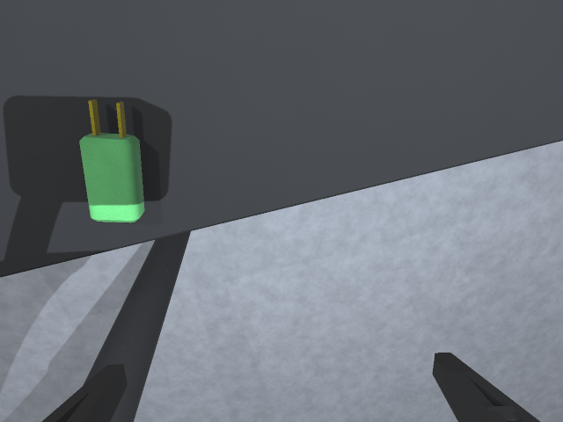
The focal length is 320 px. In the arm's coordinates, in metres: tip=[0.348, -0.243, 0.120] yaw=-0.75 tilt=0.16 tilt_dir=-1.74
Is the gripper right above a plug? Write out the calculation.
Plug: pixel (113, 170)
Spot straight below the gripper: (258, 205)
Offset right in the image ≈ -0.073 m
Offset up in the image ≈ 0.032 m
Image right, in the arm's axes = (cos(yaw), sin(yaw)) = (cos(-0.75), sin(-0.75)) = (0.732, -0.682)
Image up, in the arm's axes = (-sin(yaw), cos(yaw)) = (0.682, 0.732)
Move = offset right × image right + offset up × image up = -0.073 × (0.732, -0.682) + 0.032 × (0.682, 0.732) = (-0.032, 0.073) m
New position = tip + move = (0.348, -0.243) + (-0.032, 0.073) = (0.316, -0.170) m
Length of the move = √((-0.032)² + 0.073²) = 0.080 m
Lined up (within 0.02 m)? 0.080 ≥ 0.02, so no
